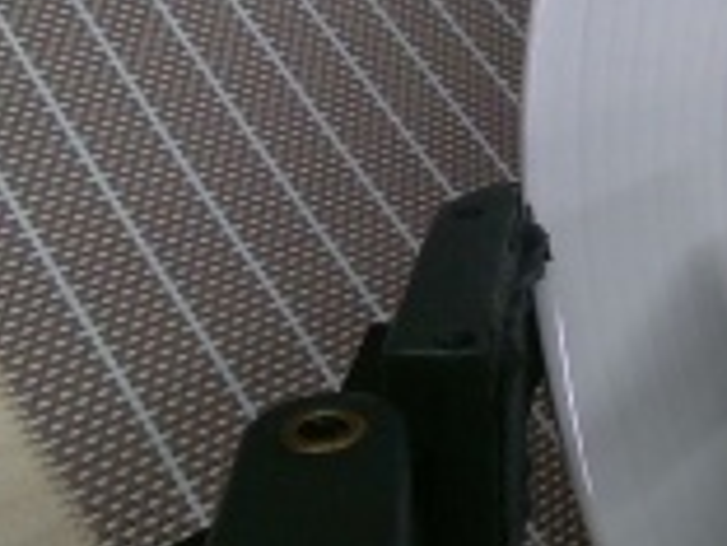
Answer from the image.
The spot at (95, 189) sits 0.172 metres from the camera.
Given the spot at (44, 483) and the spot at (706, 212), the farther one from the lens is the spot at (44, 483).
How much farther the spot at (202, 361) is than the spot at (682, 441) from the camera: 0.066 metres.
In this image, the depth of the spot at (184, 487) is roughly 0.149 metres.
The estimated depth of the spot at (44, 441) from the camera is 0.149 metres.
The spot at (202, 361) and the spot at (682, 441) sit about 0.084 metres from each other.
